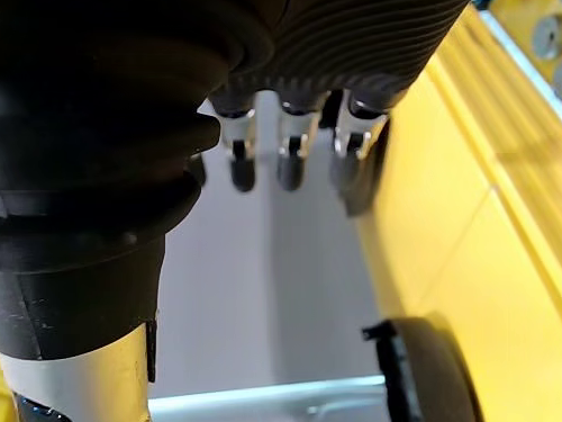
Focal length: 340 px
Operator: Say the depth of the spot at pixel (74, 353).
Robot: About 6.7 centimetres.
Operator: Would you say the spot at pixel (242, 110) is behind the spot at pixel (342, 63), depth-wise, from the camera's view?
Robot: Yes.
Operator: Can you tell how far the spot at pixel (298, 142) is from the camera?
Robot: 17.2 centimetres or so.
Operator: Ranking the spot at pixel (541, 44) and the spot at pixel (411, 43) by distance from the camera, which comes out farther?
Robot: My answer is the spot at pixel (541, 44).
